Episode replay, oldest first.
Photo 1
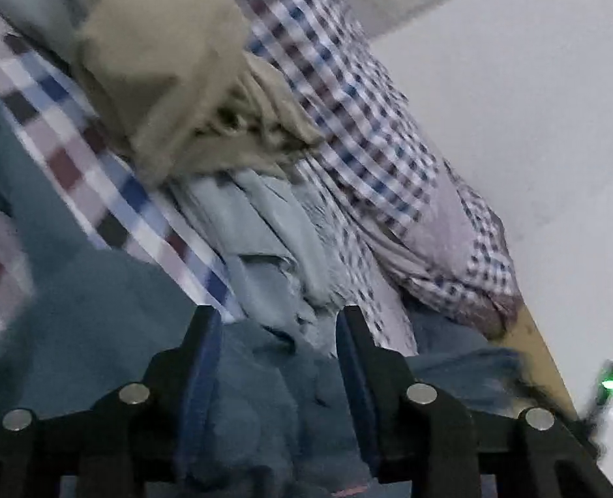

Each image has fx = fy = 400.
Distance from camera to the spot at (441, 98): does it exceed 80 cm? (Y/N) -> Y
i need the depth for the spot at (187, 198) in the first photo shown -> 31.1 cm
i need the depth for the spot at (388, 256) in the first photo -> 94.9 cm
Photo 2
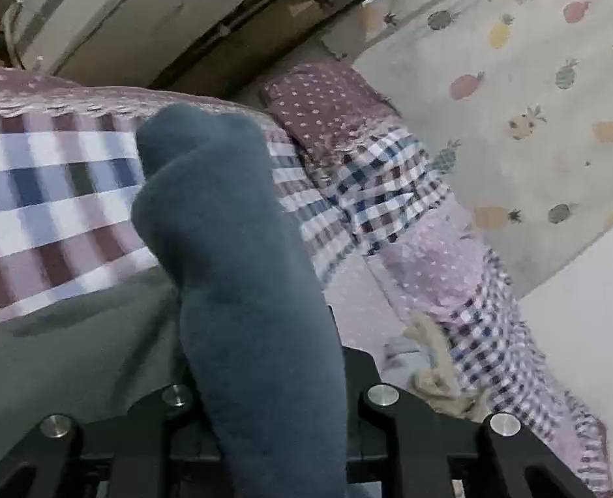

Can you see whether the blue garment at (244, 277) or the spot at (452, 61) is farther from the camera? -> the spot at (452, 61)
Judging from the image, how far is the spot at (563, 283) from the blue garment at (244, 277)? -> 159.9 cm
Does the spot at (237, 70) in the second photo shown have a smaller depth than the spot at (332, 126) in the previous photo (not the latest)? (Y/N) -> N
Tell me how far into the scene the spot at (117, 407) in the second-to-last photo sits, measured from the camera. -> 7.1 cm
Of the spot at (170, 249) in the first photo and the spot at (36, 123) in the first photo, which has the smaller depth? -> the spot at (36, 123) in the first photo
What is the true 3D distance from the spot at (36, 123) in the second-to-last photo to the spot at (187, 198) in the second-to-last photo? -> 14.0 cm
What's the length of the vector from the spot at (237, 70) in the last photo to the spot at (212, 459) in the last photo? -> 122.6 cm
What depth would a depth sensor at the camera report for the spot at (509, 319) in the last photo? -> 104.3 cm
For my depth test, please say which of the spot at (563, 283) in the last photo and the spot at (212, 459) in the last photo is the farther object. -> the spot at (563, 283) in the last photo
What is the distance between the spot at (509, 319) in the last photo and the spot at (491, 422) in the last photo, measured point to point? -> 112.8 cm
